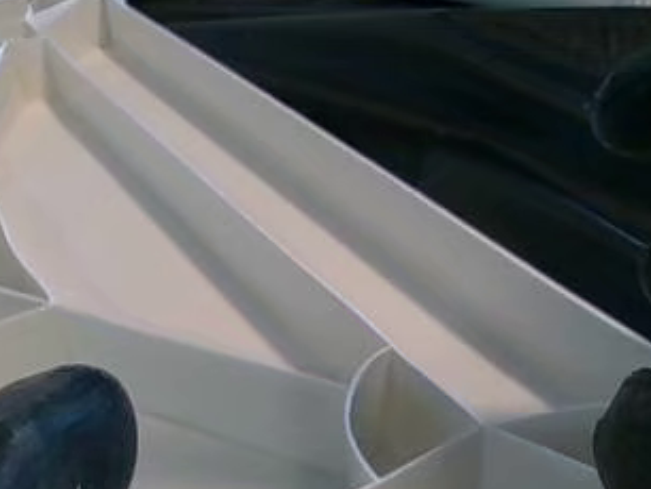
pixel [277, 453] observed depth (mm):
201
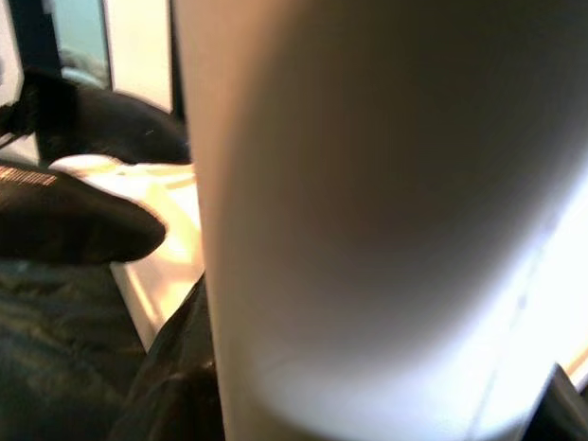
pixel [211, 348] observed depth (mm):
64
